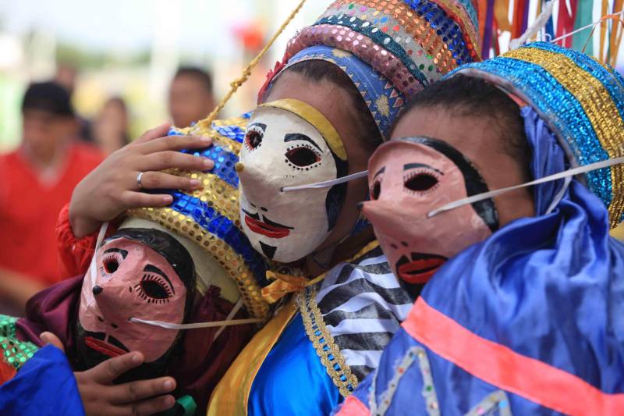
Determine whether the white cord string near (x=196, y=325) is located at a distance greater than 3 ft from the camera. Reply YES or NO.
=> YES
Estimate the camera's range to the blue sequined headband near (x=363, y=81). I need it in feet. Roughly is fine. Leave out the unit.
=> 4
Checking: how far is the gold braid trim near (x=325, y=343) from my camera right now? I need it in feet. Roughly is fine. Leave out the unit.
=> 4
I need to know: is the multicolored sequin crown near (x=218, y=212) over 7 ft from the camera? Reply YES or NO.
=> NO
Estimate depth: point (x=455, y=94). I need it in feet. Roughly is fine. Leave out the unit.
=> 4
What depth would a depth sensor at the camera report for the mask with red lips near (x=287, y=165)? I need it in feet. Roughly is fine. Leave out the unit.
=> 4
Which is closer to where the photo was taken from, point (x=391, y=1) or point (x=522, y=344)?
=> point (x=522, y=344)
